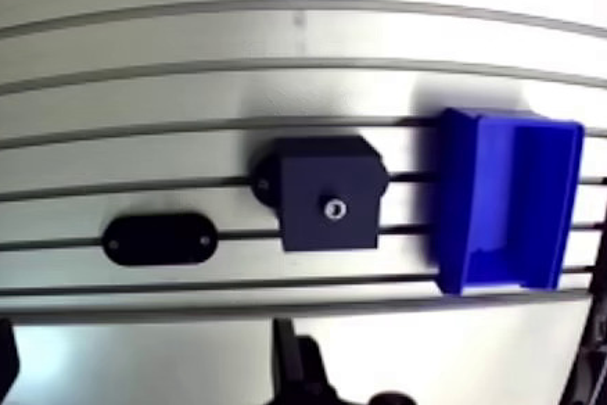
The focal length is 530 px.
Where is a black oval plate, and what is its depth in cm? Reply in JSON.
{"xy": [168, 239], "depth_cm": 45.9}
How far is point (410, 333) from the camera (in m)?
0.507
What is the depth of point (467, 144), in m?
0.377
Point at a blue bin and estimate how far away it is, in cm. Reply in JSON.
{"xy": [507, 153], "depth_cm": 43.5}
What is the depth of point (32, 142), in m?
0.440
